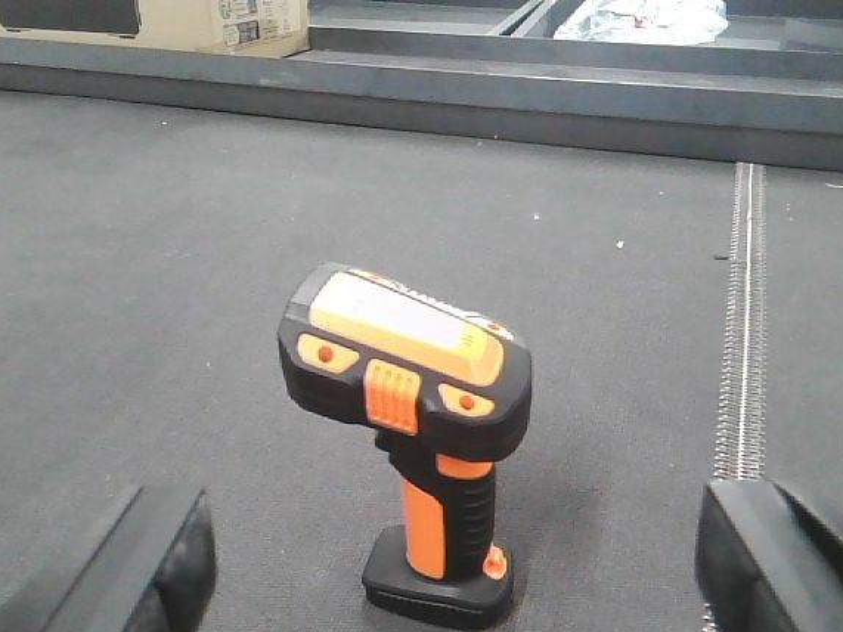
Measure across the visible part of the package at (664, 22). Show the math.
True size: about 32.6 cm
Endpoints: (564, 22), (727, 22)
Apparent size = 727 - 564 = 163 px
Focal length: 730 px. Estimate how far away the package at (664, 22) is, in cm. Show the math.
Distance from the camera = focal length * true size / apparent size = 730 * 32.6 / 163 = 146.0 cm
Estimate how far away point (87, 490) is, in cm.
46.6
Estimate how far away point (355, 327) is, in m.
0.295
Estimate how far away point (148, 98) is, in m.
1.046
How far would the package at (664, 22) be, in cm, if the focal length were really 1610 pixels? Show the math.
Distance from the camera = focal length * true size / apparent size = 1610 * 32.6 / 163 = 322.0 cm
